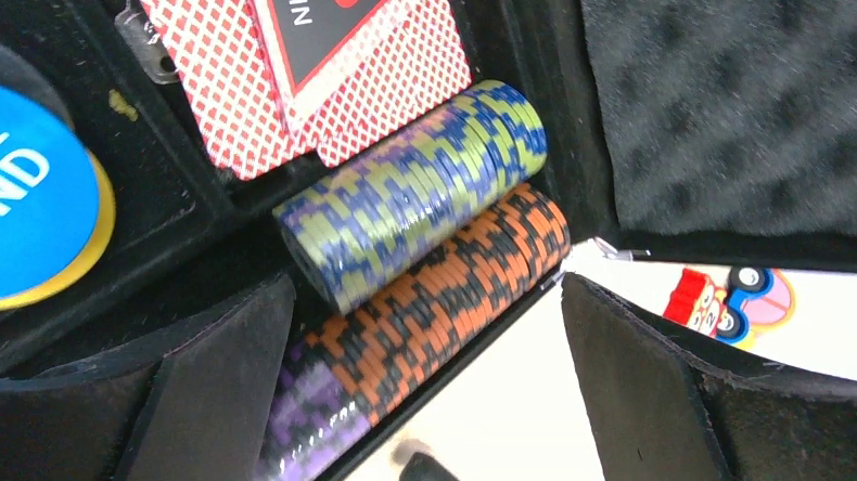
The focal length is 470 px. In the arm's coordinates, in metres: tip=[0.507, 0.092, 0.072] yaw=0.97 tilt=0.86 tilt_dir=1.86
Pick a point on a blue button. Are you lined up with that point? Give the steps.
Blue button: pixel (29, 185)
Where the gripper would land if lowered vertically: (403, 300)
Gap right in the image ≈ -0.092 m
Gap up in the image ≈ 0.042 m
Image right, in the arm's axes = (cos(yaw), sin(yaw)) = (cos(0.97), sin(0.97)) = (0.565, 0.825)
Image up, in the arm's axes = (-sin(yaw), cos(yaw)) = (-0.825, 0.565)
Move = gap right × image right + gap up × image up = -0.092 × (0.565, 0.825) + 0.042 × (-0.825, 0.565) = (-0.087, -0.052) m
Target = tip + move = (0.507, 0.092) + (-0.087, -0.052) = (0.420, 0.040) m
Length of the move = √((-0.087)² + (-0.052)²) = 0.101 m
Lined up (within 0.02 m)? 0.101 ≥ 0.02, so no
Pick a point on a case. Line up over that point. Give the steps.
Case: pixel (700, 96)
Where the gripper would land if lowered vertically: (403, 300)
Gap right in the image ≈ 0.099 m
Gap up in the image ≈ 0.068 m
Image right, in the arm's axes = (cos(yaw), sin(yaw)) = (cos(0.97), sin(0.97)) = (0.565, 0.825)
Image up, in the arm's axes = (-sin(yaw), cos(yaw)) = (-0.825, 0.565)
Move = gap right × image right + gap up × image up = 0.099 × (0.565, 0.825) + 0.068 × (-0.825, 0.565) = (0.000, 0.120) m
Target = tip + move = (0.507, 0.092) + (0.000, 0.120) = (0.507, 0.212) m
Length of the move = √(0.000² + 0.120²) = 0.120 m
Lined up to begin with (within 0.02 m)? 0.120 ≥ 0.02, so no
